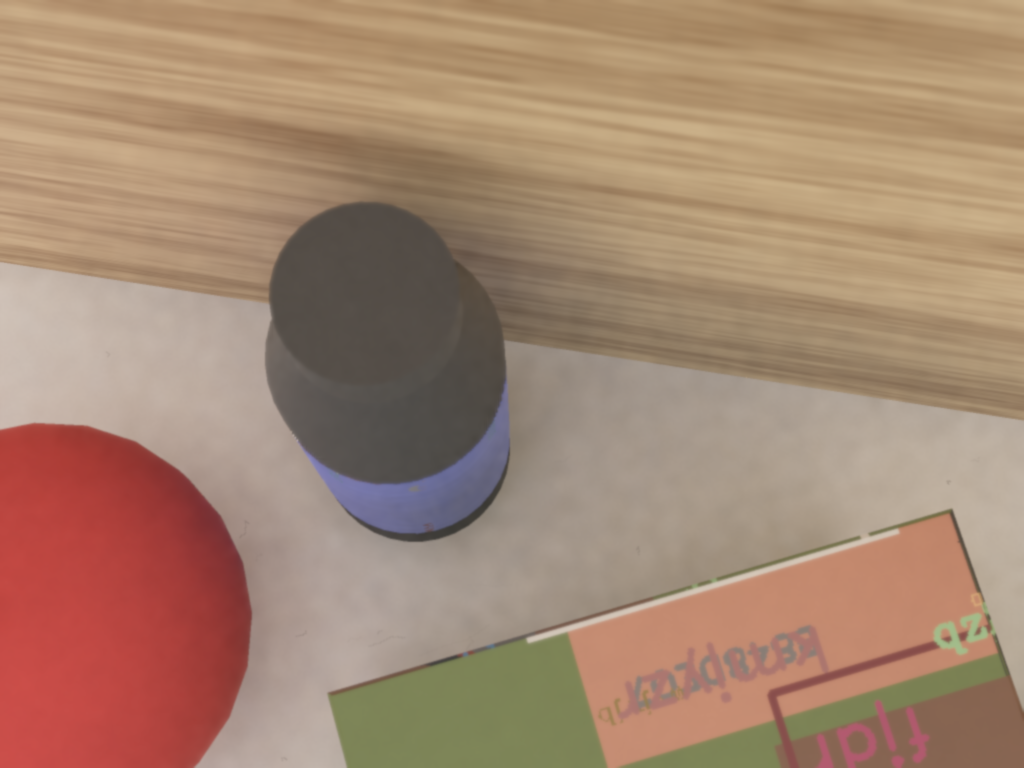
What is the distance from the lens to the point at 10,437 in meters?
0.35

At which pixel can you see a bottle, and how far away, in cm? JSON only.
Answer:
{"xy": [389, 370], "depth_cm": 28.0}

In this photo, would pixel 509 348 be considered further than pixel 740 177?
Yes

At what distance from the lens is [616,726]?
0.32 metres

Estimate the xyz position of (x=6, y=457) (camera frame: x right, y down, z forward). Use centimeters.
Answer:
(-9.7, 1.4, 34.6)

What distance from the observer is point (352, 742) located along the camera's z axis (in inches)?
12.61

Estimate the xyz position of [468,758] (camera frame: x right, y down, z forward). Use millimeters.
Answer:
(-8, 67, 320)

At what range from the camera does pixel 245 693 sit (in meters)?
0.40

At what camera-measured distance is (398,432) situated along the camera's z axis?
306mm

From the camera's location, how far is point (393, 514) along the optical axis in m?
0.37

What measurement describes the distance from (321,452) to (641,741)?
0.251 ft

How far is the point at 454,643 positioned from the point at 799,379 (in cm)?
9.8

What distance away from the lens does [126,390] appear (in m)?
0.42

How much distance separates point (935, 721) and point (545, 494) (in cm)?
11.8

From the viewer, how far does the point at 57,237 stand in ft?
1.29

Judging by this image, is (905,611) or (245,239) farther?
(245,239)

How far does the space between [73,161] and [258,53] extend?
0.267ft

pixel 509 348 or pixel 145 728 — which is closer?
pixel 145 728
